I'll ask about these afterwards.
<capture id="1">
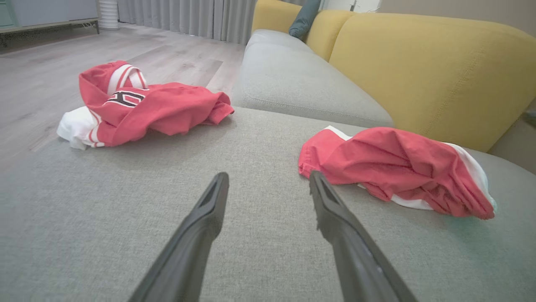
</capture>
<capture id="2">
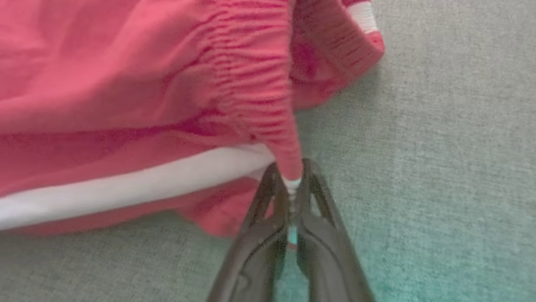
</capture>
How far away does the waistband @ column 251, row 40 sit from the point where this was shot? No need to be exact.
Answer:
9 cm
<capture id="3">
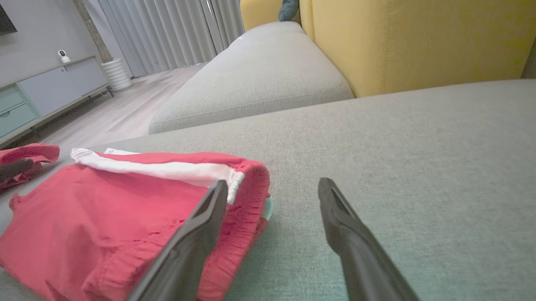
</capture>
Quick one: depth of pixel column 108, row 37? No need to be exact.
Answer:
336 cm
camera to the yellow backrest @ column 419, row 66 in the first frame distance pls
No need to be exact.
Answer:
68 cm
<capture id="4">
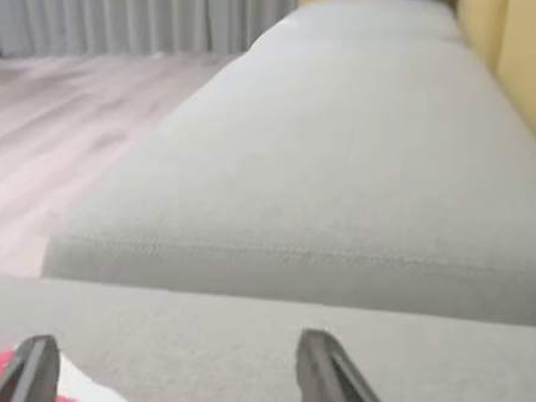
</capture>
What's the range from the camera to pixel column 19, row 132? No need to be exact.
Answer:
226 cm
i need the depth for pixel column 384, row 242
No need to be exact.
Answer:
56 cm
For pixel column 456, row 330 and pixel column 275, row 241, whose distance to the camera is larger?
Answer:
pixel column 275, row 241
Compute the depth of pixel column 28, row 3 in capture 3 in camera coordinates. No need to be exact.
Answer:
232 cm
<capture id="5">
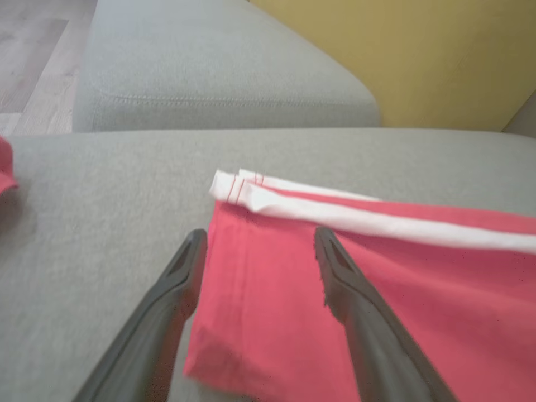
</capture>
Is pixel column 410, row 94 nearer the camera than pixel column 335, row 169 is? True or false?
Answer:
false
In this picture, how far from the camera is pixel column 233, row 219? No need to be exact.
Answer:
15 cm
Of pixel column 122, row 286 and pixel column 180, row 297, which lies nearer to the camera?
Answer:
pixel column 180, row 297
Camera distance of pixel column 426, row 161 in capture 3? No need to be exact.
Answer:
19 cm
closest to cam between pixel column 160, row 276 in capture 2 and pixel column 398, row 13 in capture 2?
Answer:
pixel column 160, row 276 in capture 2
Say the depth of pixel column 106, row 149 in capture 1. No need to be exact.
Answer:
26 cm
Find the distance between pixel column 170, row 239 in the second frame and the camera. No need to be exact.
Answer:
12 cm
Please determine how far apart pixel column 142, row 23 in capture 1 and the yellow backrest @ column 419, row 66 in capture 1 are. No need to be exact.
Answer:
396 cm
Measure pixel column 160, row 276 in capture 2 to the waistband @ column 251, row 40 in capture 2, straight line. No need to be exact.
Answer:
8 cm
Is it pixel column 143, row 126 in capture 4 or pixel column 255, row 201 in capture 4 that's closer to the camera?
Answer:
pixel column 255, row 201 in capture 4
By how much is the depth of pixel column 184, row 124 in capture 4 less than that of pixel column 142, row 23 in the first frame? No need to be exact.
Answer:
226 cm
